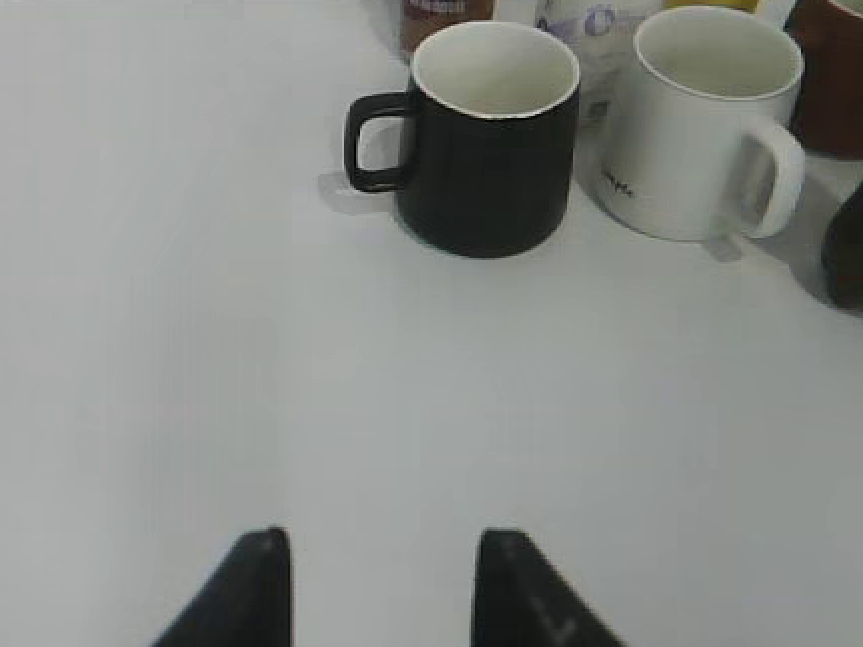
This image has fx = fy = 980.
* **gap fingertips the black cup:** 343mm
